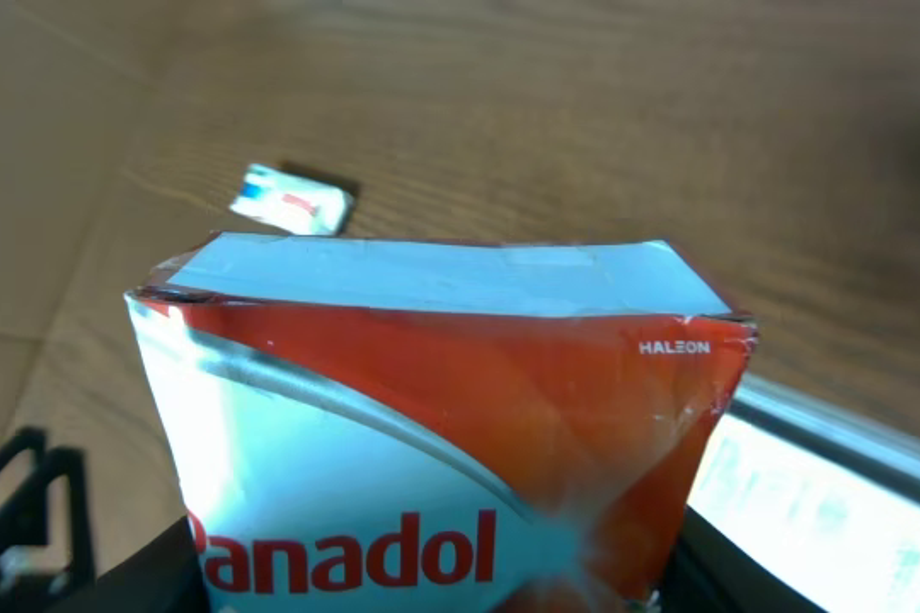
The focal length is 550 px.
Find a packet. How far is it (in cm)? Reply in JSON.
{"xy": [442, 406], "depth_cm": 5.9}
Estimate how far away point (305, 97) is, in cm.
54.2
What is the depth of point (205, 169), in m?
0.616
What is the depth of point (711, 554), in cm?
6.4
